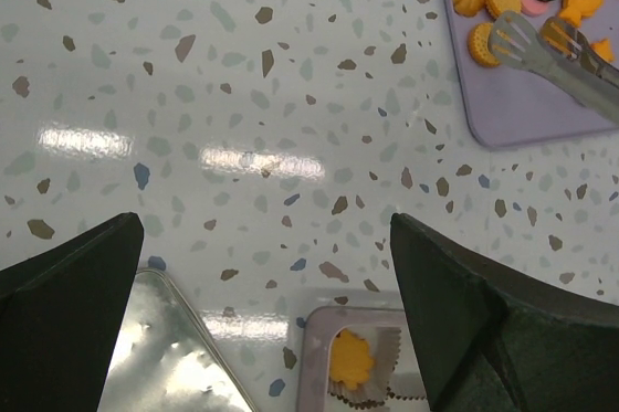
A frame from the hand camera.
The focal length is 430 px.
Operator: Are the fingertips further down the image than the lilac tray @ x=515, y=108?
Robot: yes
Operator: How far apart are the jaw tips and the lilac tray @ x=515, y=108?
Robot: around 405 millimeters
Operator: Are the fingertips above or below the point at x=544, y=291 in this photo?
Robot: above
